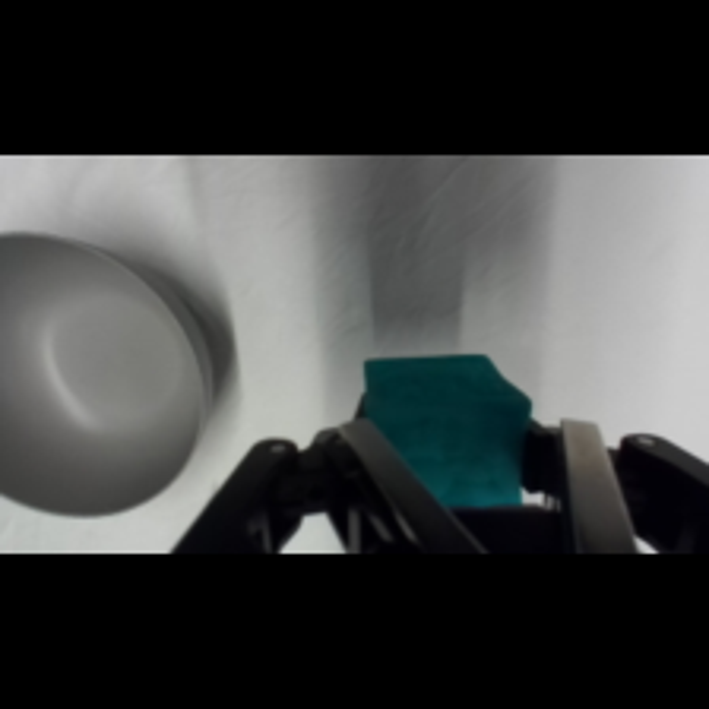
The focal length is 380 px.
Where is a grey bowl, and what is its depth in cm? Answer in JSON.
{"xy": [106, 375], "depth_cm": 27.9}
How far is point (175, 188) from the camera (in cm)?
24.6
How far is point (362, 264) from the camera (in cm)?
25.4
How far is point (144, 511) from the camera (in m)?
0.309
